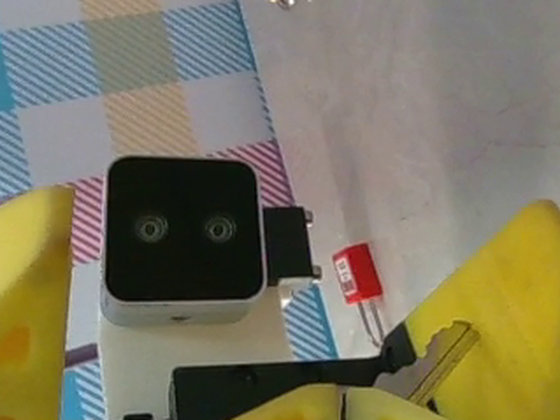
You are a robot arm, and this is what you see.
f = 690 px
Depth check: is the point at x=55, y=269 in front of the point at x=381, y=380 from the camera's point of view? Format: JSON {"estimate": true}
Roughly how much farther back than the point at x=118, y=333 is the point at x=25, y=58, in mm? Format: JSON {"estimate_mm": 560}
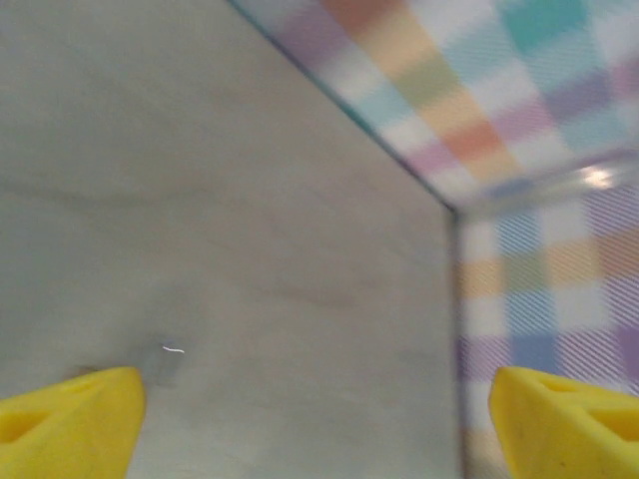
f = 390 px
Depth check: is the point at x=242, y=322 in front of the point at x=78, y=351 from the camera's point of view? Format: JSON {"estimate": false}
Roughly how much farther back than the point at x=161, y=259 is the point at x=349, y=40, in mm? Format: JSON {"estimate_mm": 228}
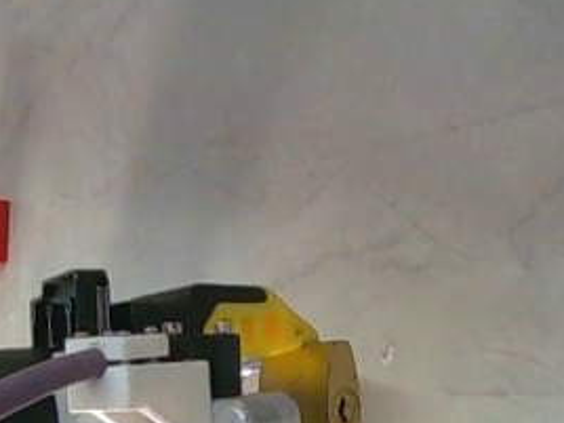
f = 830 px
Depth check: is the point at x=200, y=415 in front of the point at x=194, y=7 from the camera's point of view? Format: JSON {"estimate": true}
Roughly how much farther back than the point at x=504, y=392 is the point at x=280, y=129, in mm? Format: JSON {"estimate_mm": 102}
